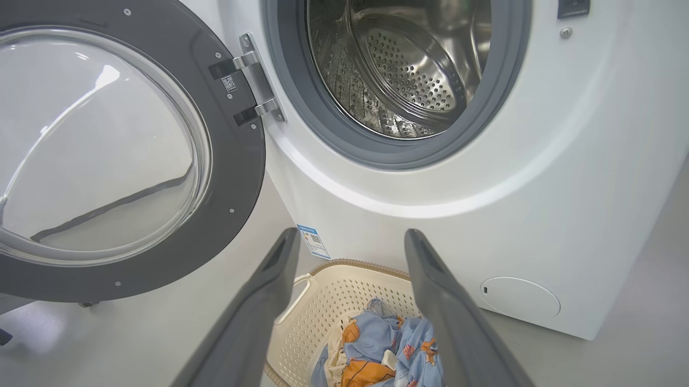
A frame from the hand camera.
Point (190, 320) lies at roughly 27 inches from the camera.
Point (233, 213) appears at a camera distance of 18 inches.
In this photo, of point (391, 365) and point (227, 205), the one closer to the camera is point (391, 365).
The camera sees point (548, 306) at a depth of 15 inches.
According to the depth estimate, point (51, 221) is 14 inches from the camera.
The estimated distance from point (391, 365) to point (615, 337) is 14 inches.
